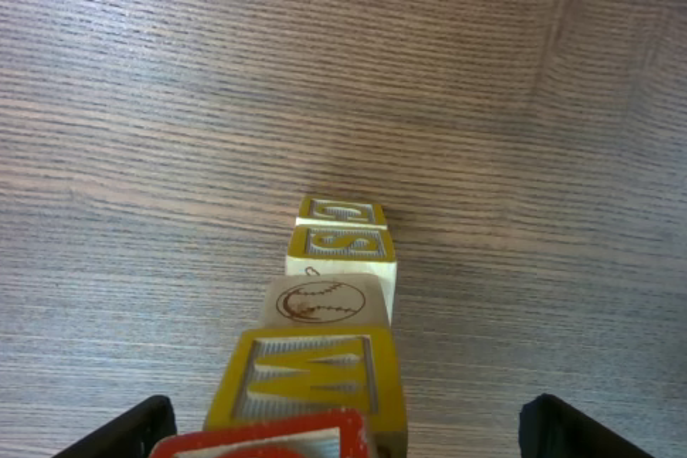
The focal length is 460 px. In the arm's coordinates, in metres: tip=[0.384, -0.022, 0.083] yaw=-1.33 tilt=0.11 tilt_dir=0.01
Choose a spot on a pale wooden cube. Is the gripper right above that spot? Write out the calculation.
Pale wooden cube: at (325, 211)
Where the gripper would land: (348, 259)
Error right in the image ≈ -0.009 m
Error up in the image ≈ 0.024 m
Image right, in the arm's axes = (cos(yaw), sin(yaw)) = (cos(-1.33), sin(-1.33)) = (0.238, -0.971)
Image up, in the arm's axes = (-sin(yaw), cos(yaw)) = (0.971, 0.238)
Move = error right × image right + error up × image up = -0.009 × (0.238, -0.971) + 0.024 × (0.971, 0.238) = (0.021, 0.014) m
Target = tip + move = (0.384, -0.022) + (0.021, 0.014) = (0.405, -0.008) m
Distance to move = √(0.021² + 0.014²) = 0.025 m
Lined up (within 0.02 m)? 0.025 ≥ 0.02, so no
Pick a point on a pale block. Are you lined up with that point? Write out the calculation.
Pale block: at (332, 250)
Where the gripper would land: (348, 259)
Error right in the image ≈ -0.005 m
Error up in the image ≈ 0.022 m
Image right, in the arm's axes = (cos(yaw), sin(yaw)) = (cos(-1.33), sin(-1.33)) = (0.238, -0.971)
Image up, in the arm's axes = (-sin(yaw), cos(yaw)) = (0.971, 0.238)
Move = error right × image right + error up × image up = -0.005 × (0.238, -0.971) + 0.022 × (0.971, 0.238) = (0.020, 0.010) m
Target = tip + move = (0.384, -0.022) + (0.020, 0.010) = (0.404, -0.012) m
Distance to move = √(0.020² + 0.010²) = 0.022 m
Lined up (within 0.02 m)? 0.022 ≥ 0.02, so no
